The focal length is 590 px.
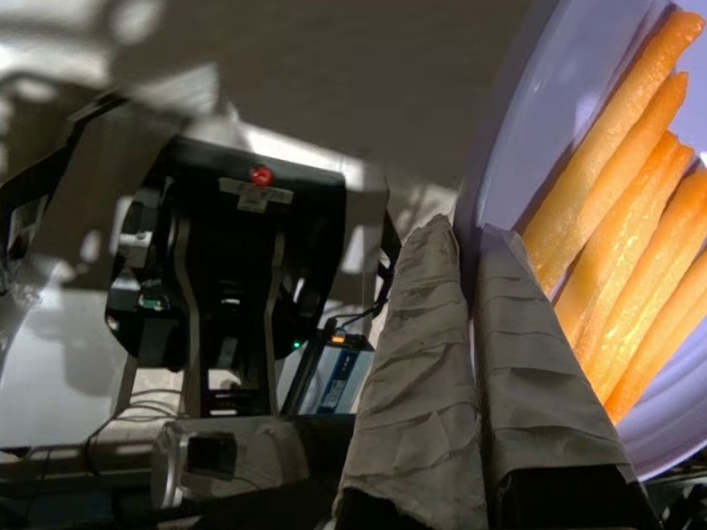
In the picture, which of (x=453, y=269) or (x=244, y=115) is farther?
(x=244, y=115)

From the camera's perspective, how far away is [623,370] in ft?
0.58

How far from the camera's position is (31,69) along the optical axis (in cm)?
16.9

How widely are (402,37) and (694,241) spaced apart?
11.9 cm

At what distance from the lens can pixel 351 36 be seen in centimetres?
20.0

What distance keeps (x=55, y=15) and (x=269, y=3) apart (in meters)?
0.06

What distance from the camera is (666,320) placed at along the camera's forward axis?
0.18m

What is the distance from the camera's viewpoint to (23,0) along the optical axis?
0.16m

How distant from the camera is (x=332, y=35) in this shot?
197 mm

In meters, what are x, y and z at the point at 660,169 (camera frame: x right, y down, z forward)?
(0.086, -0.027, 0.158)

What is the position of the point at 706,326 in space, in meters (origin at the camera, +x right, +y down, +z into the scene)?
(0.130, 0.023, 0.204)

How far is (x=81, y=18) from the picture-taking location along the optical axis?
168 mm

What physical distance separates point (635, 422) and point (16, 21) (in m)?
0.23

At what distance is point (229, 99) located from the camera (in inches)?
7.60

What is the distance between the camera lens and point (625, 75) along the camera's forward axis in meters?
0.14

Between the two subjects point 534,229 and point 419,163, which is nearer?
point 534,229

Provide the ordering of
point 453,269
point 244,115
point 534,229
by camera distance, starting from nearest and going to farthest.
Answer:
point 453,269 < point 534,229 < point 244,115

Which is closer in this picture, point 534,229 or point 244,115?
point 534,229

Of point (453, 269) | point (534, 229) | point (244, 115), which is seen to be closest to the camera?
point (453, 269)

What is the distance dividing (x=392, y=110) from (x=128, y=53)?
0.09m

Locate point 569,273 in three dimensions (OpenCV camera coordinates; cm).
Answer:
(6.0, 0.2, 15.8)

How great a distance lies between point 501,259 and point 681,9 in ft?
0.30

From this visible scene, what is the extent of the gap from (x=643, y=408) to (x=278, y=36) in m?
0.18
